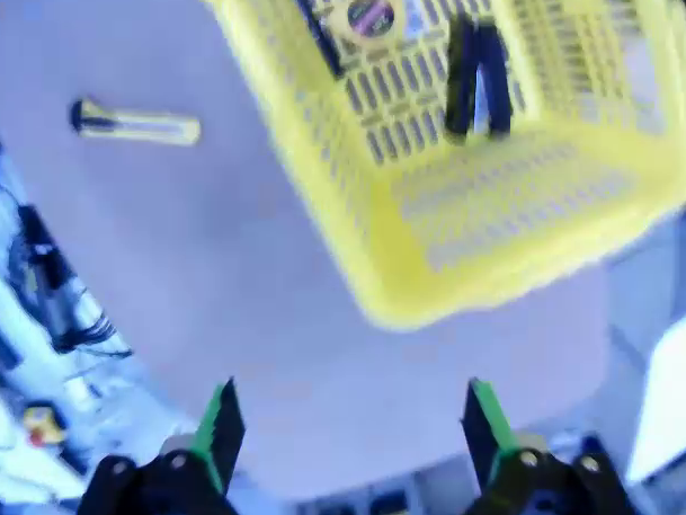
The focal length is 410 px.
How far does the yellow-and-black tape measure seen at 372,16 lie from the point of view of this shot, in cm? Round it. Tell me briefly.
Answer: It's roughly 31 cm from the lens.
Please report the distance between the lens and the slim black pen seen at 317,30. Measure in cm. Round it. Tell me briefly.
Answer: Close to 32 cm.
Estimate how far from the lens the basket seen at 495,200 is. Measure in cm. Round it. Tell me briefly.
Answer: It's about 28 cm away.
